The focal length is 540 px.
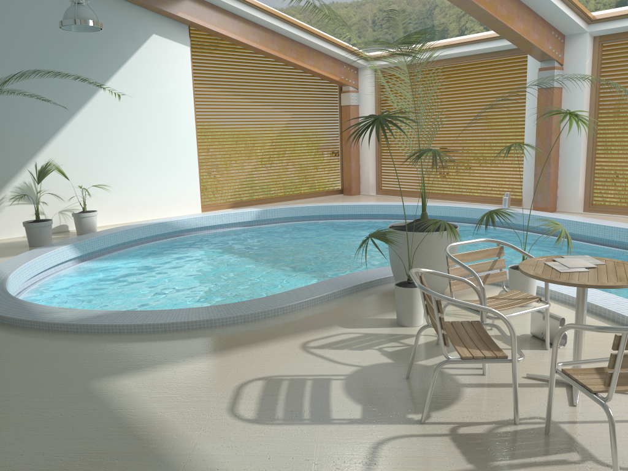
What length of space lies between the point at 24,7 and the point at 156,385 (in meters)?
7.80

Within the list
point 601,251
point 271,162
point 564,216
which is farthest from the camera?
point 271,162

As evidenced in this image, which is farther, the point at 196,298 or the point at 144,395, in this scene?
the point at 196,298

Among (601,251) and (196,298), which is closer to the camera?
(196,298)

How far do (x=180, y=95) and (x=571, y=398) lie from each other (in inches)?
363

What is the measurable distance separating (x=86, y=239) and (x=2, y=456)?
5.91m

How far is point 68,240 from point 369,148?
24.4ft

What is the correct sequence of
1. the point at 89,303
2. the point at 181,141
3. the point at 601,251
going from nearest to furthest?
the point at 89,303
the point at 601,251
the point at 181,141

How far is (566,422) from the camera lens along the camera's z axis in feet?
9.36

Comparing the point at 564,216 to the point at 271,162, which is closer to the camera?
the point at 564,216

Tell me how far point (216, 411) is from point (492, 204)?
363 inches

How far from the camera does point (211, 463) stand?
259 centimetres

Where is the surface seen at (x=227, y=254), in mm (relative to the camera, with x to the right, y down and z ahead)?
(-1342, 299, 8411)

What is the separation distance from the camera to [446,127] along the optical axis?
11985mm

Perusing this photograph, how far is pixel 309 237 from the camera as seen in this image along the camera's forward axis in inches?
377

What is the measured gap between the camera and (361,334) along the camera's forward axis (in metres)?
4.20

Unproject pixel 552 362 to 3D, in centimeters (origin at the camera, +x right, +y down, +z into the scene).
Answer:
(117, 62, 266)

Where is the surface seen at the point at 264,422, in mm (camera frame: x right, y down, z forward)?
(-272, 1016, 2958)

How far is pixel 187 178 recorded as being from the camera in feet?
35.5

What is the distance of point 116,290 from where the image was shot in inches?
260

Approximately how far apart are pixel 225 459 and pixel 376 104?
1147cm

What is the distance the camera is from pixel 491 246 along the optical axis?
8.41m

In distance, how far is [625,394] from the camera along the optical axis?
10.3 ft
